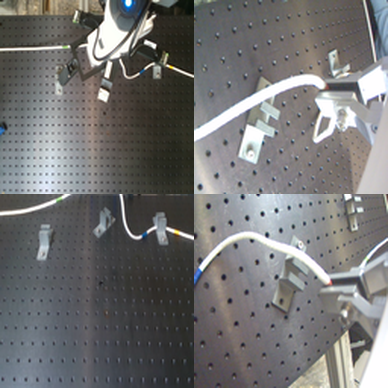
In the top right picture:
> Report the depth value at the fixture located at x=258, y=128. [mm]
The fixture located at x=258, y=128 sits about 191 millimeters away.
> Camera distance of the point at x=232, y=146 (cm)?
Maybe 19.9 centimeters.
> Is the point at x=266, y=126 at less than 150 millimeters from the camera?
No
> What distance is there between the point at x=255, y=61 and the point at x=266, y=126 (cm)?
I get 7.3 centimeters.
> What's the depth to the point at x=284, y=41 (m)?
Somewhere near 0.255 meters.
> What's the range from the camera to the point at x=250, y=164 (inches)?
Roughly 8.4 inches from the viewpoint.
